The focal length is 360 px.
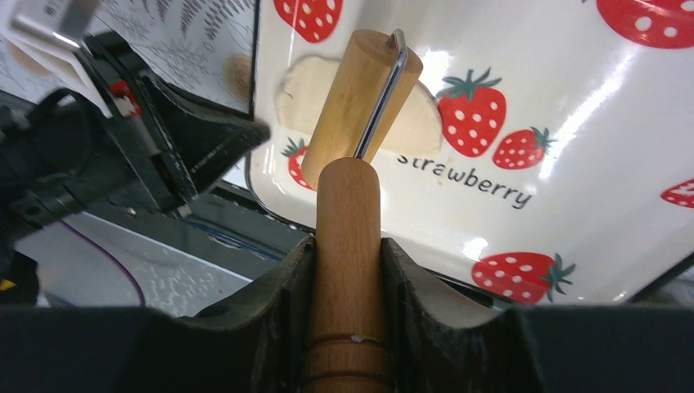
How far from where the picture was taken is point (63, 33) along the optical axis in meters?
0.15

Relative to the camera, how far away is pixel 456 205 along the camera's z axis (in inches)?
11.80

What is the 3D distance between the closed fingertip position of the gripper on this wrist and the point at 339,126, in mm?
70

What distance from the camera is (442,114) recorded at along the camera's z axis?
0.25 meters

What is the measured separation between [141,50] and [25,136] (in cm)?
13.7

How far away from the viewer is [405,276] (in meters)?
0.10

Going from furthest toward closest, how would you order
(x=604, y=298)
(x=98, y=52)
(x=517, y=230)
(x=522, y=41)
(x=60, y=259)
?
1. (x=60, y=259)
2. (x=604, y=298)
3. (x=517, y=230)
4. (x=522, y=41)
5. (x=98, y=52)

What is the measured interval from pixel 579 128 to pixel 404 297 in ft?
0.72

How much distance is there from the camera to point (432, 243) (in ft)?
1.10

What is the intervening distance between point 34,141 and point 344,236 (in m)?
0.18

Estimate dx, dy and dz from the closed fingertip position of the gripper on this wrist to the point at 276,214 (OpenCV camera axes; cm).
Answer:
(-7.4, -0.4, 20.9)

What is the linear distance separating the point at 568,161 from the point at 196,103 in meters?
0.27

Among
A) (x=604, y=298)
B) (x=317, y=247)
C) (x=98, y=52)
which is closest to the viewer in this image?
(x=317, y=247)

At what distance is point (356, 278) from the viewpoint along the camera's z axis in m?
0.12

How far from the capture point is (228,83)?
28.5cm

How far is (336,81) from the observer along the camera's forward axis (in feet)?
0.59

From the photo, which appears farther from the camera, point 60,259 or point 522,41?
point 60,259

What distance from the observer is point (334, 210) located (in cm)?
13.5

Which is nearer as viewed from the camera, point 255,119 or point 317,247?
point 317,247

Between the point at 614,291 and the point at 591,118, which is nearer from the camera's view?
the point at 591,118

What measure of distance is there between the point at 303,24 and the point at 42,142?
0.17m

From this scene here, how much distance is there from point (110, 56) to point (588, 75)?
0.28m

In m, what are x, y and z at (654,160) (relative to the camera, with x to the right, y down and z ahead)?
(0.206, -0.027, 0.237)

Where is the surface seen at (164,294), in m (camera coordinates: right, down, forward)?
(-0.282, 0.142, 0.532)

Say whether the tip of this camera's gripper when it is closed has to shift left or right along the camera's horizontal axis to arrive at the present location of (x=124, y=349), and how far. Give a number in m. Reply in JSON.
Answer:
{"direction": "left", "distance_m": 0.020}

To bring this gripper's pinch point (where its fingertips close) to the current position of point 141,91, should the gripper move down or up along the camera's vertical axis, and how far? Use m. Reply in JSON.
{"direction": "up", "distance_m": 0.076}

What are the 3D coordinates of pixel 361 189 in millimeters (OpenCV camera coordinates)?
(4, -4, 142)
